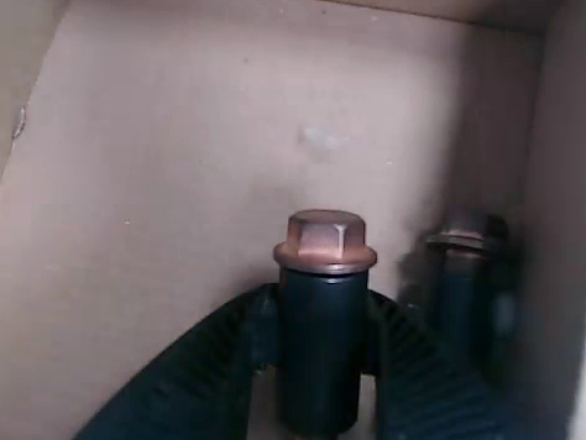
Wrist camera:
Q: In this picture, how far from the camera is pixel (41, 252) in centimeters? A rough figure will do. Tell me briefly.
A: Approximately 20 centimeters.
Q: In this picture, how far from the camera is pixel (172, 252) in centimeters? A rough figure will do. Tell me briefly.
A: Approximately 19 centimeters.
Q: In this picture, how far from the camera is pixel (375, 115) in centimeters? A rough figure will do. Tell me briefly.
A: Approximately 19 centimeters.
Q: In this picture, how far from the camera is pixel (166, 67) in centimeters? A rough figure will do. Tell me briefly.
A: Approximately 20 centimeters.
